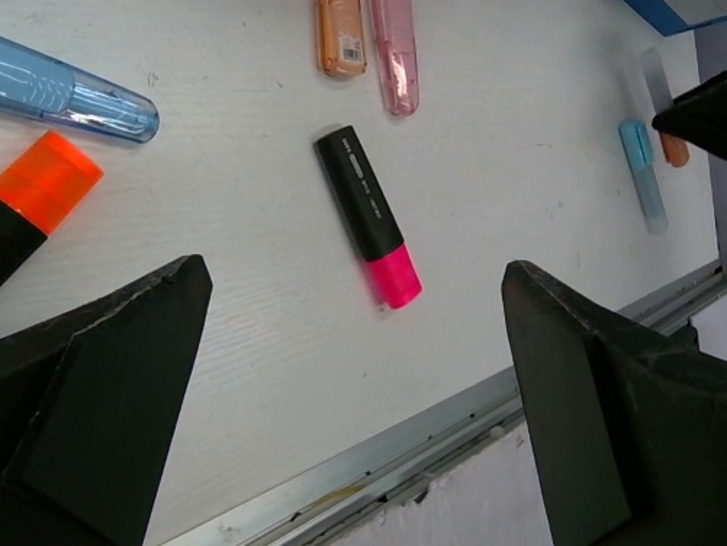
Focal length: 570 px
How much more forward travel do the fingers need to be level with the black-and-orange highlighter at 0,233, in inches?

1.4

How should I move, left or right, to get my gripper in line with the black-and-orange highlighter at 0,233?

left

